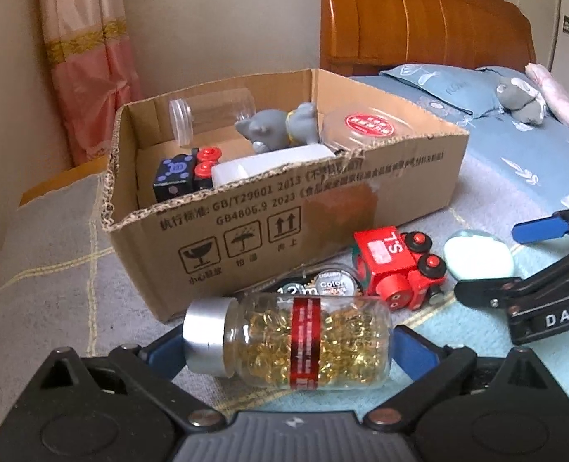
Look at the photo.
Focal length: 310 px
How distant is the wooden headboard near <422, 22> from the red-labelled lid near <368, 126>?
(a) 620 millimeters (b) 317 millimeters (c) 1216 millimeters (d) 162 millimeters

c

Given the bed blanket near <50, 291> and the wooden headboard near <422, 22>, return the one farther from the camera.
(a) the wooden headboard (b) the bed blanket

a

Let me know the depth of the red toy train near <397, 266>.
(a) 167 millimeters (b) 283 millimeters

a

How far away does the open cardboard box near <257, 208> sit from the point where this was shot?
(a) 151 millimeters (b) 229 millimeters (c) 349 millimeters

a

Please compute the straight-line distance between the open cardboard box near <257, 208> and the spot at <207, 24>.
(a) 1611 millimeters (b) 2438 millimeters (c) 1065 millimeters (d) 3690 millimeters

c

